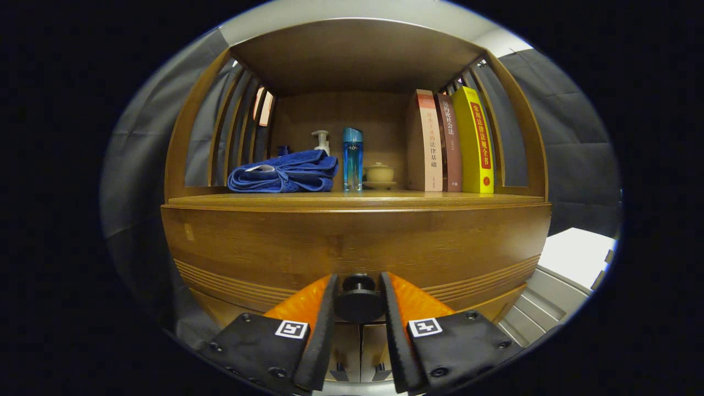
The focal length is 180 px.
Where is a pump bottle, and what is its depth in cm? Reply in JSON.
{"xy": [321, 140], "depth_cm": 47.2}
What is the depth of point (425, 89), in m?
0.441
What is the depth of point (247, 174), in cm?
25.7
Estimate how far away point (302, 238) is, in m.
0.144
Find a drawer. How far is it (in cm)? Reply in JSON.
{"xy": [352, 247], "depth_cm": 14.6}
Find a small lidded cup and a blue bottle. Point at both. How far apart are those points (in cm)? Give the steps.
Small lidded cup: pixel (379, 174), depth ≈ 44.0 cm
Blue bottle: pixel (353, 158), depth ≈ 46.1 cm
Gap in the image plane ≈ 8.4 cm
Depth gap = 46.1 - 44.0 = 2.1 cm
Total distance = √(gap in the image plane² + depth gap²) = √(8.4² + 2.1²) = 8.7 cm
